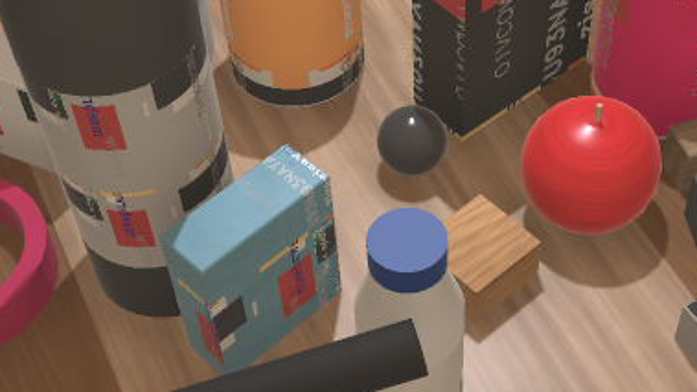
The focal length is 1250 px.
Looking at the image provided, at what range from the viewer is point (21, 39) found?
0.48 meters

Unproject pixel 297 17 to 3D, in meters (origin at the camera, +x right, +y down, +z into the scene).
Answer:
(-0.026, -0.089, 0.636)

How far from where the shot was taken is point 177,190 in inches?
21.29

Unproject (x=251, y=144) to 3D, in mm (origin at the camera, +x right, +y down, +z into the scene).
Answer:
(-52, -27, 674)

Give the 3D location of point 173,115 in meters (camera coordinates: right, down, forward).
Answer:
(-0.070, -0.032, 0.511)

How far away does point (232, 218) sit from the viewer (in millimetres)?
530

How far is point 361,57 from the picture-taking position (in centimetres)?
69.4

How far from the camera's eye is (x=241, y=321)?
55.6 centimetres

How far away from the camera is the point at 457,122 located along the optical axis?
25.95 inches

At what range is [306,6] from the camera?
2.072 ft

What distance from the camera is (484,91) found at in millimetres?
650

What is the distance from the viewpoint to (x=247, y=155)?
669mm
